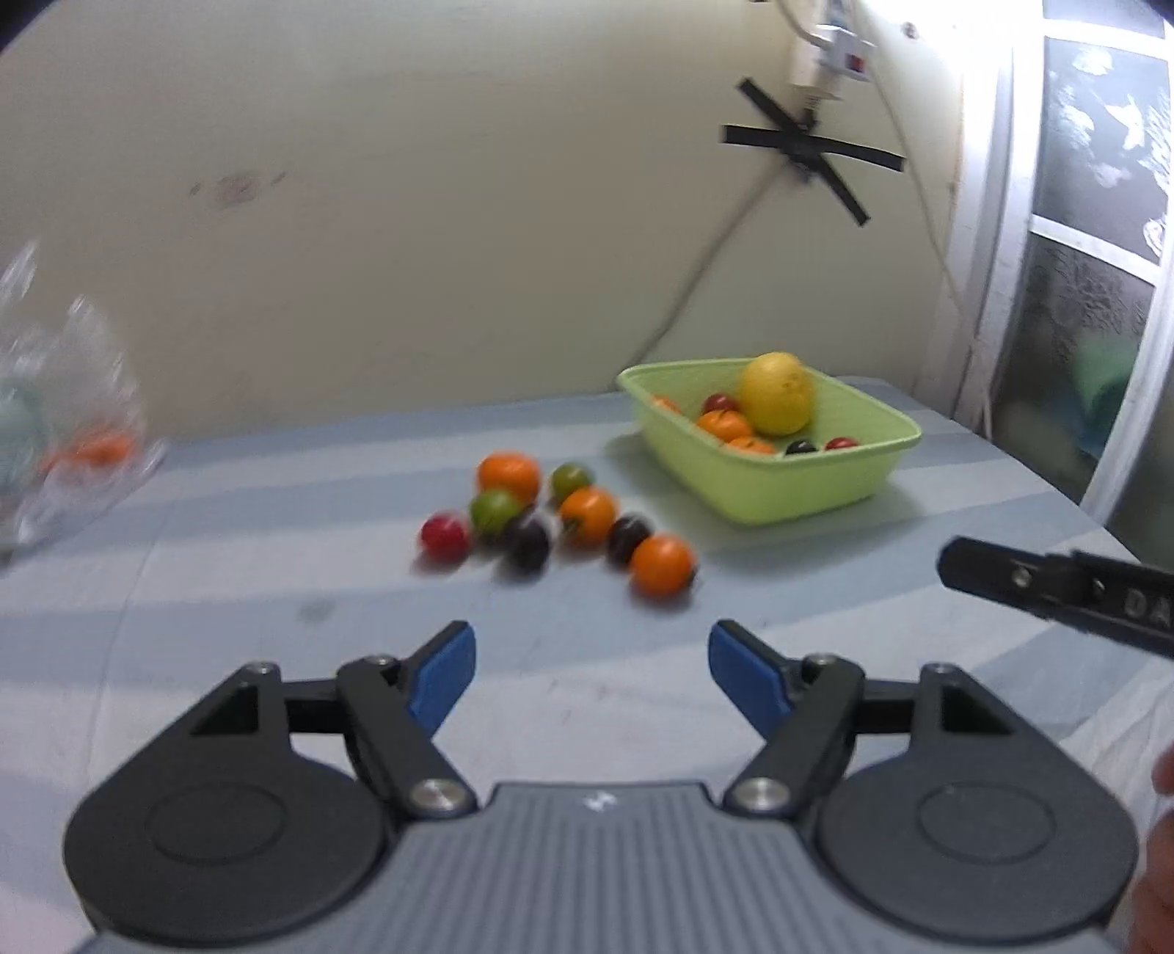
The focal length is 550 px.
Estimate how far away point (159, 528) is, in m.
0.286
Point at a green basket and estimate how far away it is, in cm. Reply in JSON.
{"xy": [752, 488], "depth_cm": 28.9}
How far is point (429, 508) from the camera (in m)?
0.323
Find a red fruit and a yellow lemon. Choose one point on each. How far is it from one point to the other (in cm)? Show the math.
Red fruit: at (446, 538), depth ≈ 27.1 cm
Yellow lemon: at (776, 395), depth ≈ 38.2 cm
Offset across the image ≈ 23.0 cm
Depth offset = 38.2 - 27.1 = 11.1 cm
Total distance = √(offset across the image² + depth offset²) = √(23.0² + 11.1²) = 25.5 cm
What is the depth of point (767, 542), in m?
0.302
